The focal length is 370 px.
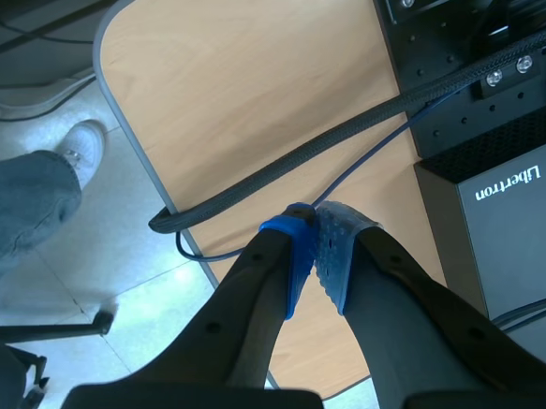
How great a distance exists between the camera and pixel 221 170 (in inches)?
13.74

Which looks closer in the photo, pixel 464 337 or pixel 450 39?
pixel 464 337

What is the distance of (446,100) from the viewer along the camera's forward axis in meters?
0.351

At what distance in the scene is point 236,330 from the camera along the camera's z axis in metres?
0.068

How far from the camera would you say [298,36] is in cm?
32.0

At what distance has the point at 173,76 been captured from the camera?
318mm

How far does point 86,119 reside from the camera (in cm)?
102.1

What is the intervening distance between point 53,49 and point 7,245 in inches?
14.77

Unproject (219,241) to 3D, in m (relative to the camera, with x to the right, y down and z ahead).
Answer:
(-0.053, 0.037, 0.372)

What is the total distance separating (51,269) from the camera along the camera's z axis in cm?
113.2

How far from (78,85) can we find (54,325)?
0.692m

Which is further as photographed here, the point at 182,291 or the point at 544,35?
the point at 182,291

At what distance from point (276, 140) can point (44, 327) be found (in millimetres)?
1064

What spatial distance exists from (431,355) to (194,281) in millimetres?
1192

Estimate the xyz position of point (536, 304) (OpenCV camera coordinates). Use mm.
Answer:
(231, 88, 313)

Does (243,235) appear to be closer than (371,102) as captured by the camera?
No

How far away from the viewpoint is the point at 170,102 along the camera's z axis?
32.4cm

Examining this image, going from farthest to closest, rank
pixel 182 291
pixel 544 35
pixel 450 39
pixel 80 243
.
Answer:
1. pixel 182 291
2. pixel 80 243
3. pixel 450 39
4. pixel 544 35

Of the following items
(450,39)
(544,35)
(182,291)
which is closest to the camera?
(544,35)

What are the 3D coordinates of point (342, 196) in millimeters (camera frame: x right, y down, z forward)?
(71, -9, 378)

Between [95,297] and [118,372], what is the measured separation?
0.310 meters

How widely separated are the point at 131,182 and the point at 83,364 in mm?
675

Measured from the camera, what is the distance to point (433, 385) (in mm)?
68
